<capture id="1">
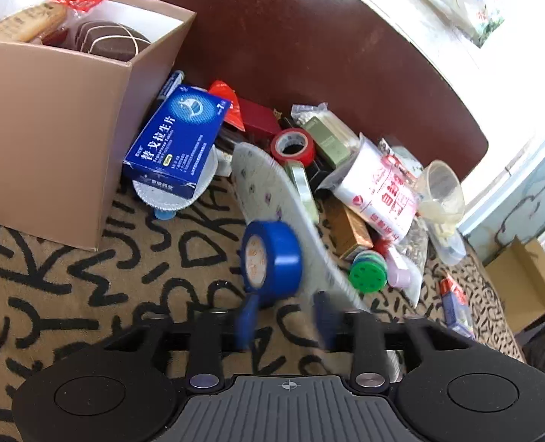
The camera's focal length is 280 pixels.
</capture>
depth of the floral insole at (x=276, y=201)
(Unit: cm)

approximately 18.7 cm

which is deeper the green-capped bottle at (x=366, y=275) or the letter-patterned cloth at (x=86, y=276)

the green-capped bottle

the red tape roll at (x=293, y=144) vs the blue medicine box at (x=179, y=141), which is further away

the red tape roll

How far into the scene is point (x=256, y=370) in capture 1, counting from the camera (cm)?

approximately 15.7 cm

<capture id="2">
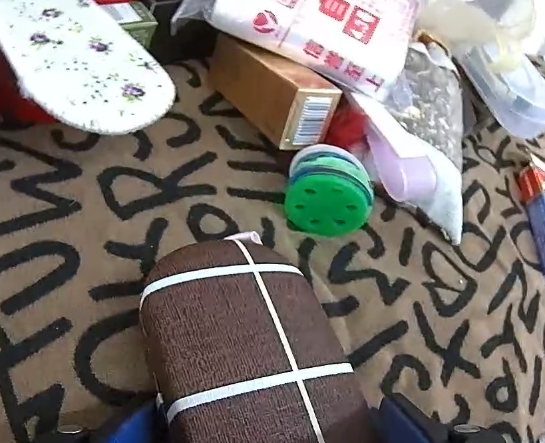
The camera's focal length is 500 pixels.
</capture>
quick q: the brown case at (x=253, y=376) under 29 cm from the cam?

yes

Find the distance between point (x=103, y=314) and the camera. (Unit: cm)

approximately 16.4 cm

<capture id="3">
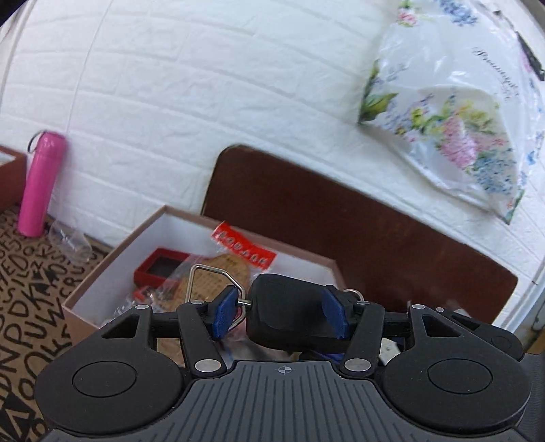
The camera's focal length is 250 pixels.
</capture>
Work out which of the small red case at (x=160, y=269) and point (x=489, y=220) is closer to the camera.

the small red case at (x=160, y=269)

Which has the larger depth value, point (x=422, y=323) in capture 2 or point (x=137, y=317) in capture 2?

point (x=422, y=323) in capture 2

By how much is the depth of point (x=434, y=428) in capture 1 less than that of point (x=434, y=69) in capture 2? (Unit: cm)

22.8 cm

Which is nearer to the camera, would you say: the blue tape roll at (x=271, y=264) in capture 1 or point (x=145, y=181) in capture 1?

the blue tape roll at (x=271, y=264) in capture 1

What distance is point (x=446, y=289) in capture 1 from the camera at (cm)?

approximately 35.6 cm

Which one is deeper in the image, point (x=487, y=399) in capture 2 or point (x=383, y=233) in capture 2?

point (x=383, y=233) in capture 2

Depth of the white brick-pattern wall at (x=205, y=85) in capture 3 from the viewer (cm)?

approximately 32.4 cm

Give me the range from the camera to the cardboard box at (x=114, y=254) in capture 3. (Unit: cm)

approximately 23.9 cm

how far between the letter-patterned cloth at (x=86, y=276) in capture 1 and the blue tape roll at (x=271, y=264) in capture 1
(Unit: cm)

approximately 11.0 cm

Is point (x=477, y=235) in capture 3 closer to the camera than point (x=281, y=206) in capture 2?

no

